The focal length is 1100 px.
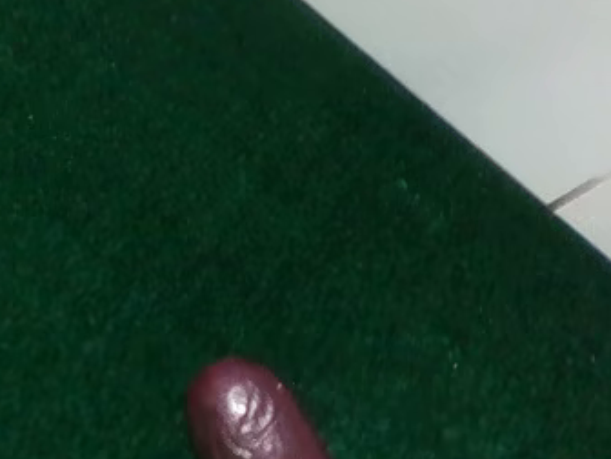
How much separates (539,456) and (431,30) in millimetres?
187

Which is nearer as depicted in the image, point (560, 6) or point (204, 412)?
point (204, 412)

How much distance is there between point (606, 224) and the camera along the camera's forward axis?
51.3 centimetres

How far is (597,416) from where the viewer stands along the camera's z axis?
0.497m

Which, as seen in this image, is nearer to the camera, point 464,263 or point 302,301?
point 302,301

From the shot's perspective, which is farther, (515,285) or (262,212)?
(515,285)

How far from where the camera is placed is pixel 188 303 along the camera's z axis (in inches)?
17.46

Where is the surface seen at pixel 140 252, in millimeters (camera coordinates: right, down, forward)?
(-66, 9, 443)

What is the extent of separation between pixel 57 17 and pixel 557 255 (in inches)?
9.78

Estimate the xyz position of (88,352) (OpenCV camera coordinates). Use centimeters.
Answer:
(-8.3, 4.7, 42.2)

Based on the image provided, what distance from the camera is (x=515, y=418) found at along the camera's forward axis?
48.1 cm

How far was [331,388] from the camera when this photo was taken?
45.4 centimetres

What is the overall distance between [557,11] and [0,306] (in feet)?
0.797

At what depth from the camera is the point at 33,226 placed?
430 mm

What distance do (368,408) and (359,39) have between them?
170 millimetres

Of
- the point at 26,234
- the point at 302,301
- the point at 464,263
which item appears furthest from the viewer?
the point at 464,263

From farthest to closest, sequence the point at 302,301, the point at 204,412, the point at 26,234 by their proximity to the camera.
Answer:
the point at 302,301, the point at 26,234, the point at 204,412

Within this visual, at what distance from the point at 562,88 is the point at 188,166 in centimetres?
15.9

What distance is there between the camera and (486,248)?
0.504 m

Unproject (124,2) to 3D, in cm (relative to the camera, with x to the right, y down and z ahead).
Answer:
(-7.9, -9.9, 47.8)

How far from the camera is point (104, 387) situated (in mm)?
420

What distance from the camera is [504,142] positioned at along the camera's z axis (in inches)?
20.06

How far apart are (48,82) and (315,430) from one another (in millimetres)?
178
